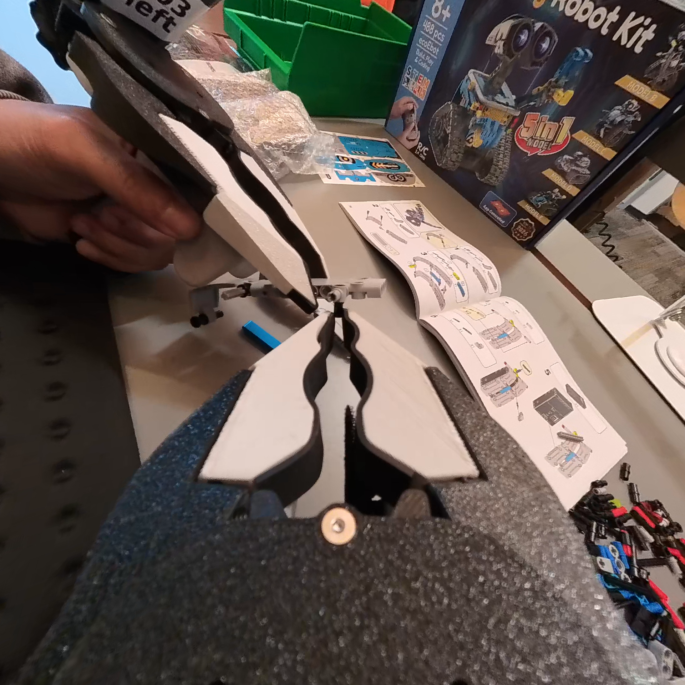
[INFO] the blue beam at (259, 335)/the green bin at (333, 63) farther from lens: the green bin
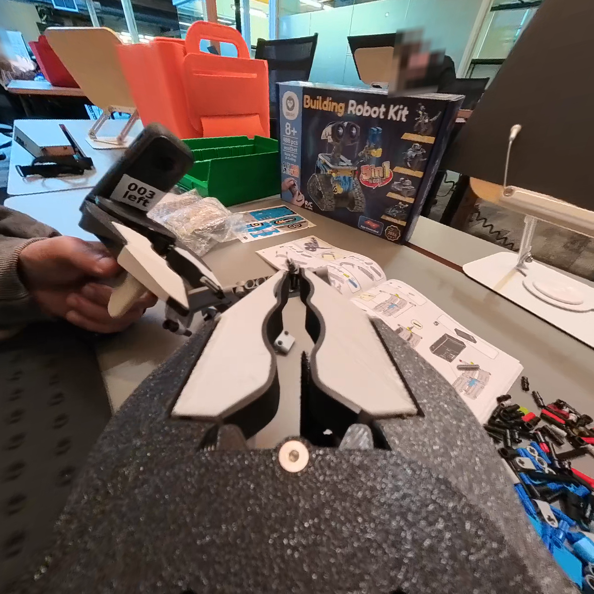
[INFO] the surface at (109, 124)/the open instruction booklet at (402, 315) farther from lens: the surface at (109, 124)
